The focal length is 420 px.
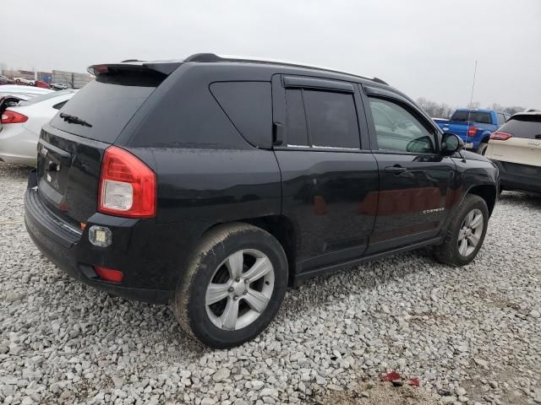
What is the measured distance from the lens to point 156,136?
2.21 m

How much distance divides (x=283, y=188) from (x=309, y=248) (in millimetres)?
533

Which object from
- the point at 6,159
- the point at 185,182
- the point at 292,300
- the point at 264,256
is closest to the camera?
the point at 185,182

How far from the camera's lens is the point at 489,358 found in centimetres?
281

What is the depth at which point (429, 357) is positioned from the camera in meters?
2.74

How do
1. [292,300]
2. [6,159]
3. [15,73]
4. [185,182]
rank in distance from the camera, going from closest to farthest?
[185,182] < [292,300] < [6,159] < [15,73]

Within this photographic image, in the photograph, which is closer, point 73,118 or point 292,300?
point 73,118

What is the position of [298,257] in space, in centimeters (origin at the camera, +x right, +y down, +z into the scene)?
(19, 38, 284)

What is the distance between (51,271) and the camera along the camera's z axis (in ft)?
11.1

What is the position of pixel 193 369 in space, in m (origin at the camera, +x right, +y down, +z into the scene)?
(-0.44, 0.97, 2.41)

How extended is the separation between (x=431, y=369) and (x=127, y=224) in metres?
2.04

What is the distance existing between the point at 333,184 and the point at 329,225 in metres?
0.29

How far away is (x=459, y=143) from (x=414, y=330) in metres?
1.78

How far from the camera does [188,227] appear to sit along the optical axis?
7.38 feet

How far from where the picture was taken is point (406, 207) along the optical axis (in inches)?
137

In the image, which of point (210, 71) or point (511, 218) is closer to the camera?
point (210, 71)

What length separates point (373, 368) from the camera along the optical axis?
2.59 meters

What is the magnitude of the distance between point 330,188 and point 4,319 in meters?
2.32

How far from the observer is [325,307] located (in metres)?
3.26

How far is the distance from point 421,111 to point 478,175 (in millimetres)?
1063

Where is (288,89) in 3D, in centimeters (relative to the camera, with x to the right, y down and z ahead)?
(12, -75, 278)

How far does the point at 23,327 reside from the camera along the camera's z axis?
2660 millimetres

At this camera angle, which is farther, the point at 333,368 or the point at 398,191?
the point at 398,191
